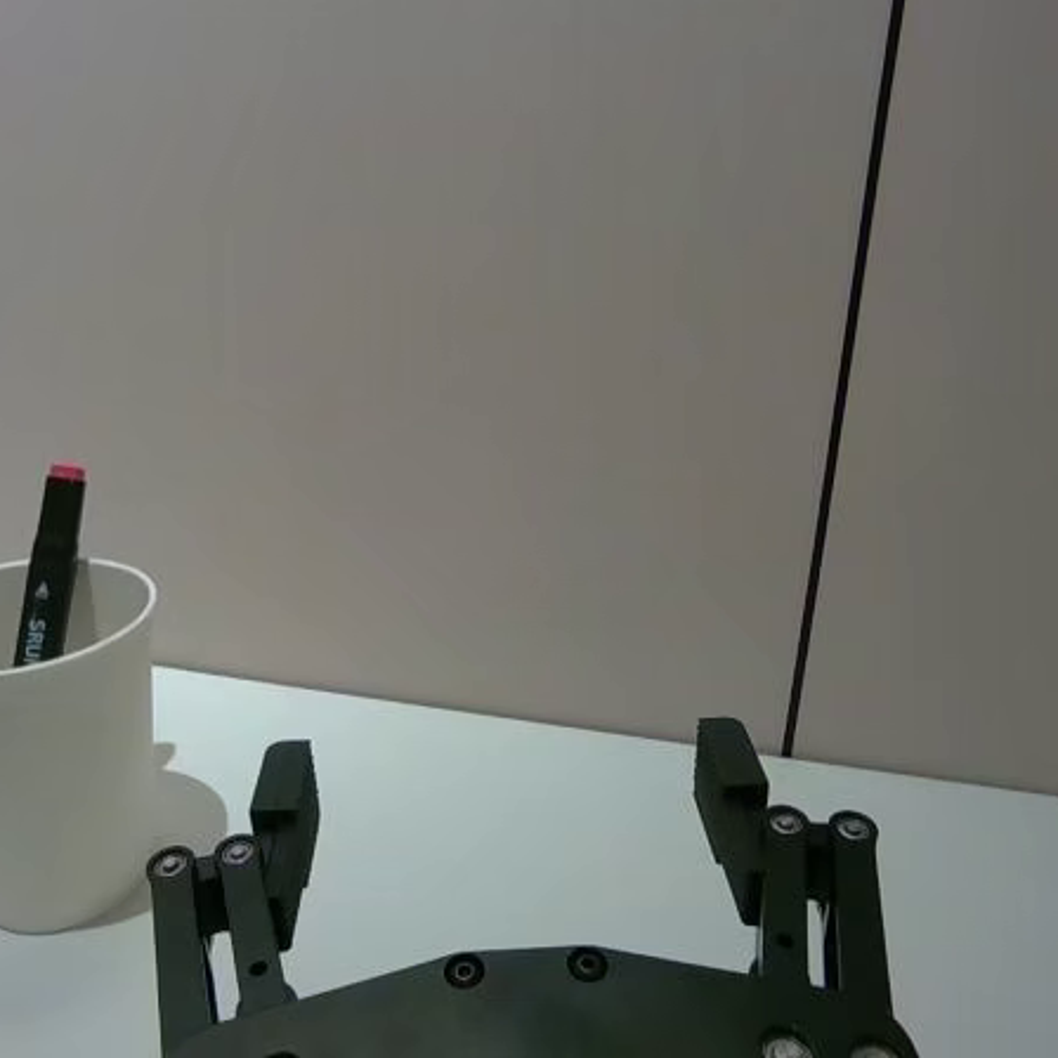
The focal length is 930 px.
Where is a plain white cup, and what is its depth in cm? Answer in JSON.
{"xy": [34, 752], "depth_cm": 29.7}
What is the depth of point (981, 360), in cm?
34.9
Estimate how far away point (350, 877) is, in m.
0.359
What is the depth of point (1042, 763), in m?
0.400
